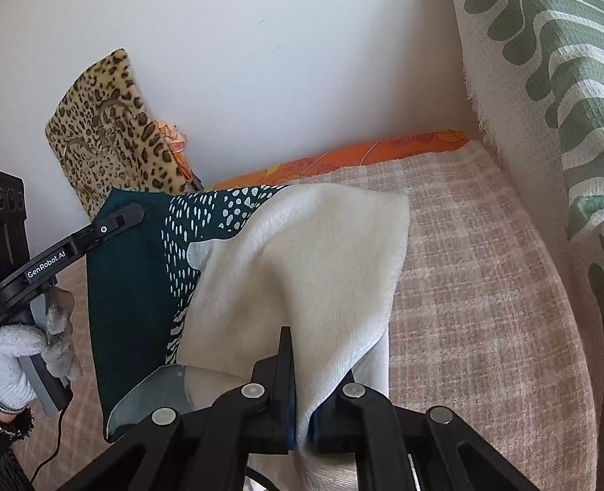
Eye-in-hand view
> how far is the point at (374,120) from the point at (330,142) in real life
Spell it out.
ninety-three millimetres
> Tell me the distance from the viewpoint to the point at (374,120). Spell it out.
four hundred sixty millimetres
> Please compute the straight-line distance between the point at (442,74) and the point at (337,262). Spell it out.
four hundred forty-eight millimetres
> How far does the camera sit from the point at (460,49)? Spell it out.
three hundred thirty millimetres
